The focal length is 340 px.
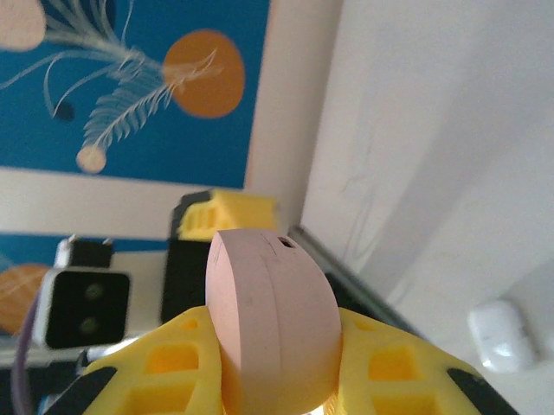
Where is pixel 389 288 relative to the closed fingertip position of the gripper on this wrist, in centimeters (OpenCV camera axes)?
(15.5, 7.8, 37.2)

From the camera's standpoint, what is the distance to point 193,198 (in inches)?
7.50

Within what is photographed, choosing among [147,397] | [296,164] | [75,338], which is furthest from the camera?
[296,164]

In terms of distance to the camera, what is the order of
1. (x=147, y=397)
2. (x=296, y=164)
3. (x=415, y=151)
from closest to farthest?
(x=147, y=397) → (x=415, y=151) → (x=296, y=164)

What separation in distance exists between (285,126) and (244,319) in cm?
70.7

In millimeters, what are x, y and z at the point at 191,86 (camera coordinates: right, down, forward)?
(-164, -239, 666)

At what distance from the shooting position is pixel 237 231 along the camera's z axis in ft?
0.304

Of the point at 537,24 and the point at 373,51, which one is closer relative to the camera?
the point at 537,24

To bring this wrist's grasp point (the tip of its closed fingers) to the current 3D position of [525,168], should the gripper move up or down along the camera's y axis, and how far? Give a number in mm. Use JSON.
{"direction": "up", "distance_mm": 69}

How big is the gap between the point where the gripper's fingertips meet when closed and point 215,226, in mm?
79

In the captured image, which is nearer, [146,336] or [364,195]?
[146,336]

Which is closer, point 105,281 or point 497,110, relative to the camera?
point 105,281

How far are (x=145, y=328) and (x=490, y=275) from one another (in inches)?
12.28

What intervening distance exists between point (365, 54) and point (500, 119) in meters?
0.300

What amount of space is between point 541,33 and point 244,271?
0.375 metres

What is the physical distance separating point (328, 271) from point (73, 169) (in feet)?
1.716

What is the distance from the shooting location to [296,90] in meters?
0.729

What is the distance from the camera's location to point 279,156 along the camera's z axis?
0.758m

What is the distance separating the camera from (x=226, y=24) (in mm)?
654

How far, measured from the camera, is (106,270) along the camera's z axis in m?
0.191

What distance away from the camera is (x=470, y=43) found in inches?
14.59

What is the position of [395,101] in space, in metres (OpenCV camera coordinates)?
(0.172, -0.152, 0.486)

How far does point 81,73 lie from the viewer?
23.89 inches

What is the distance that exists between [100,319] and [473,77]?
411 millimetres

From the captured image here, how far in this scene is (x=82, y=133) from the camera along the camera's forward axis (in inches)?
25.01

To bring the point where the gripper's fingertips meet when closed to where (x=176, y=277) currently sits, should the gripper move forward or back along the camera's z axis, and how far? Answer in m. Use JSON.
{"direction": "forward", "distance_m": 0.116}

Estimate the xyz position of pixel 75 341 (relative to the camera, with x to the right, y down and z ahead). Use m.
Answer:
(-0.104, 0.070, 0.175)
